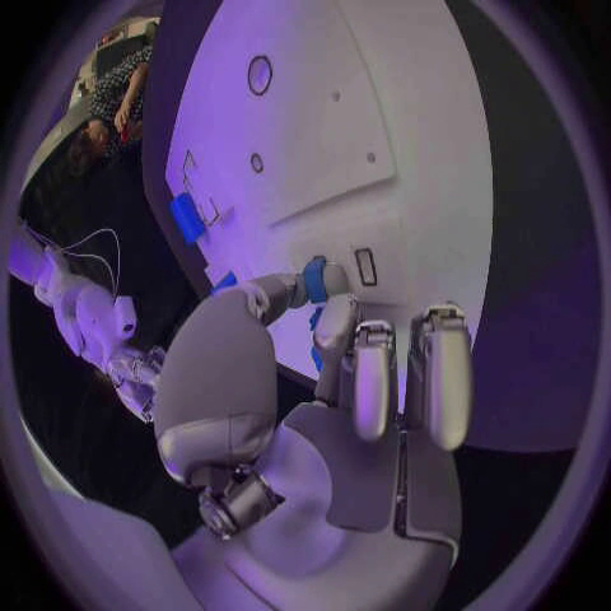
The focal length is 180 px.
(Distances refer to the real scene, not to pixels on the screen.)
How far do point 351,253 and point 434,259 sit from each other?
0.055 metres

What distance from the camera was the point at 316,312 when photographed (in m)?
0.173

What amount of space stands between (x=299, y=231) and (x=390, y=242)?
0.228 feet

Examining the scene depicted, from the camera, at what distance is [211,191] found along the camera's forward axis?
0.160 metres

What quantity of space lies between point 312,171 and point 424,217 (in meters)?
0.070

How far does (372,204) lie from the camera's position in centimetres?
9.3

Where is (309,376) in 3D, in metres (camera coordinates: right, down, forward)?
(0.002, 0.103, 0.305)

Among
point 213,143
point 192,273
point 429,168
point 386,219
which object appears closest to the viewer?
point 429,168

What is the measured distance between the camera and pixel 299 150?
0.092 m

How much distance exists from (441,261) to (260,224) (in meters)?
0.149

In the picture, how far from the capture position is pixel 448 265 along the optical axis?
0.084 m

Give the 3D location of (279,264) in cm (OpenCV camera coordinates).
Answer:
(-2.9, -3.3, 16.7)

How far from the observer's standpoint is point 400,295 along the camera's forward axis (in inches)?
4.32

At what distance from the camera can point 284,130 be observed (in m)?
0.089

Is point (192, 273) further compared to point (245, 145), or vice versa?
point (192, 273)

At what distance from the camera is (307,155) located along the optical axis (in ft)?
0.301

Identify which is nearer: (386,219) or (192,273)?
(386,219)

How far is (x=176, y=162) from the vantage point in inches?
7.17

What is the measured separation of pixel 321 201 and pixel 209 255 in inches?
9.60

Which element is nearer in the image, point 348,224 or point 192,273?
point 348,224

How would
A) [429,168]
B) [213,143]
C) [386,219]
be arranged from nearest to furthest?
[429,168]
[386,219]
[213,143]

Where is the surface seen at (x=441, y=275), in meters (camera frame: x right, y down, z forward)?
(0.083, -0.015, 0.090)

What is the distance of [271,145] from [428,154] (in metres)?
0.098
